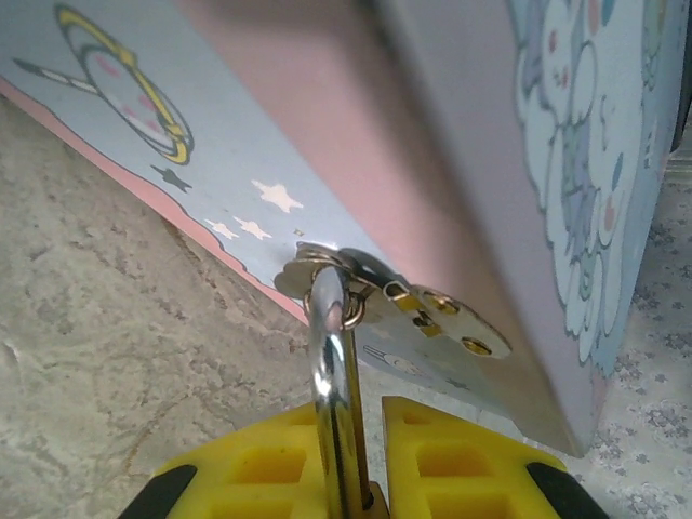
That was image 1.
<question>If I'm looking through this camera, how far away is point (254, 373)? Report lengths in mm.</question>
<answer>121 millimeters</answer>
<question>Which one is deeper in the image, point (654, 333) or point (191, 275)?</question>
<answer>Point (654, 333)</answer>
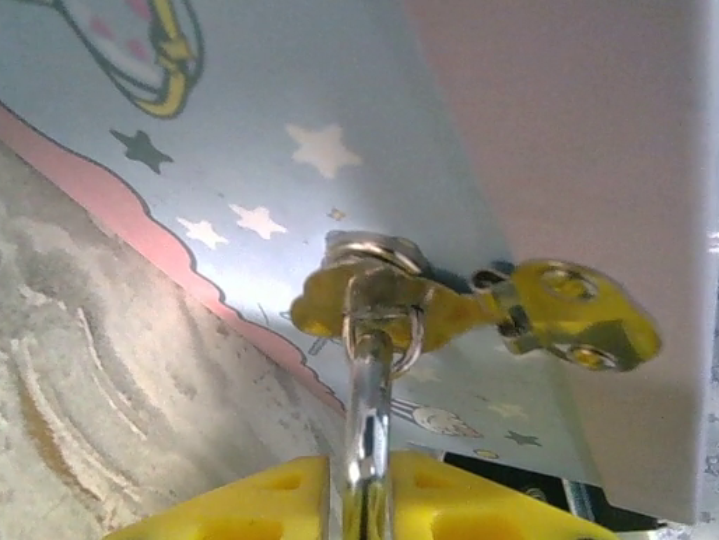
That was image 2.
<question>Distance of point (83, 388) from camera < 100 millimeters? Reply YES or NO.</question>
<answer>YES</answer>
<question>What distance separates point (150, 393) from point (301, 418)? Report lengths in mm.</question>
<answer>41 millimeters</answer>
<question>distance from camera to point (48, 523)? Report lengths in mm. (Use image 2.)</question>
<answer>74 millimeters</answer>
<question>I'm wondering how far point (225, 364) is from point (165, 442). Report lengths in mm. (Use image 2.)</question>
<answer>18 millimeters</answer>
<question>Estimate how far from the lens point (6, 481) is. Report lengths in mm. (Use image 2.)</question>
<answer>69 millimeters</answer>
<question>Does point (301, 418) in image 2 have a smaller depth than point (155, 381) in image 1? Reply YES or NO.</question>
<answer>NO</answer>
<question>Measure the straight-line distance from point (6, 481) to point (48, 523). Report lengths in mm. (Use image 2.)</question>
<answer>9 millimeters</answer>
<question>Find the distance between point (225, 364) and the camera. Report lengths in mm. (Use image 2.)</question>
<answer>101 millimeters</answer>
